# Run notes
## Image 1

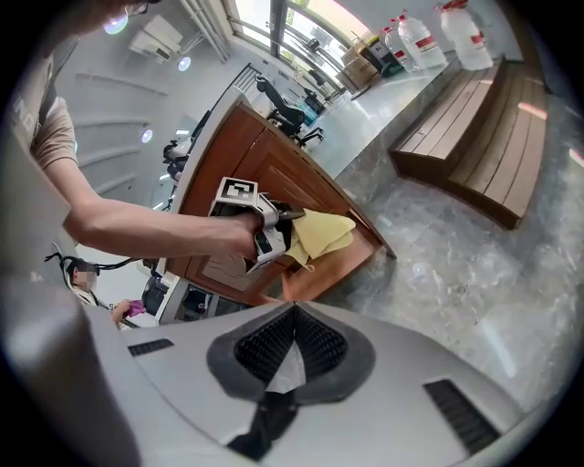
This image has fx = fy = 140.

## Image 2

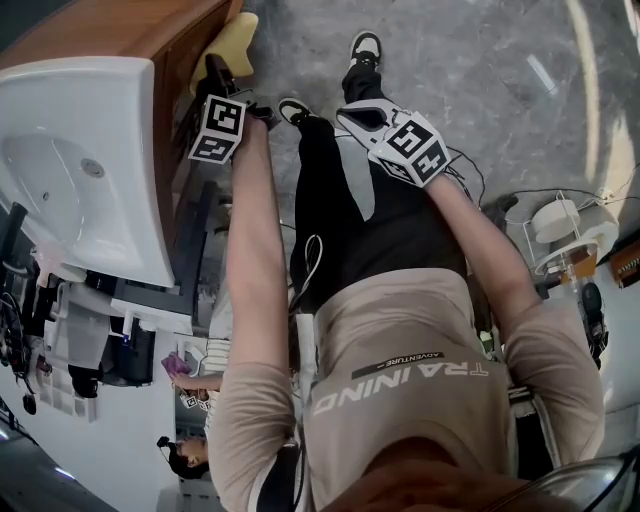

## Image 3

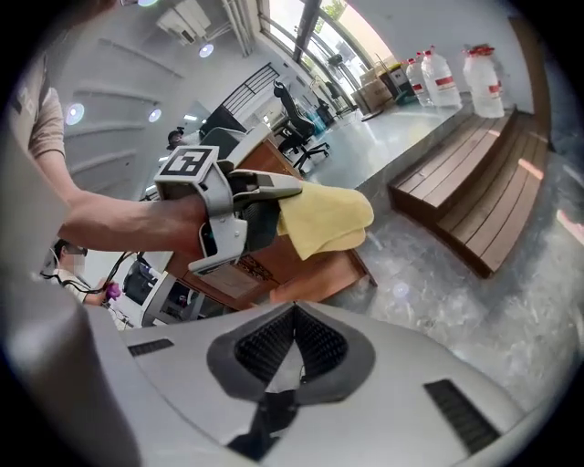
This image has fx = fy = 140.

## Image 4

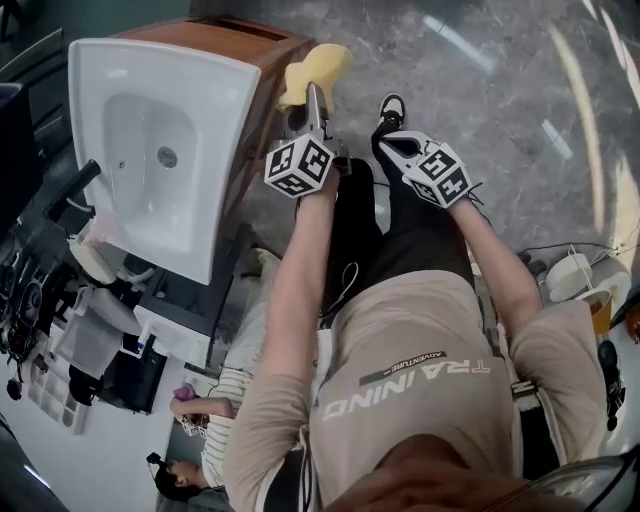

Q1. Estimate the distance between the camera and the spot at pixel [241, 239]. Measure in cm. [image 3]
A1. That's 14.7cm.

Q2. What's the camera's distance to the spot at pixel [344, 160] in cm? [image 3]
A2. Maybe 110.8cm.

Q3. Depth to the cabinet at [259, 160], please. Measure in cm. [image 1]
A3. The cabinet at [259, 160] sits about 26.9cm away.

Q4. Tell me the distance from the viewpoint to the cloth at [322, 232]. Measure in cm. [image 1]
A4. About 31.9cm.

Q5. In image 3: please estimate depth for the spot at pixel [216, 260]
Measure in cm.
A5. Looks like 12.9cm.

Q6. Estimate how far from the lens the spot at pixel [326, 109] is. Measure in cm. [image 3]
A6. 372.1cm or so.

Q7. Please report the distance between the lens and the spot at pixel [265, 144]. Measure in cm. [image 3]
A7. It's about 24.9cm away.

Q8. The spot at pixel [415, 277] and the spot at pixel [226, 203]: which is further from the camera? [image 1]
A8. Looks like the spot at pixel [415, 277].

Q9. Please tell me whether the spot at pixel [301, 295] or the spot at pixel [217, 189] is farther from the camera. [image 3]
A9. Probably the spot at pixel [301, 295].

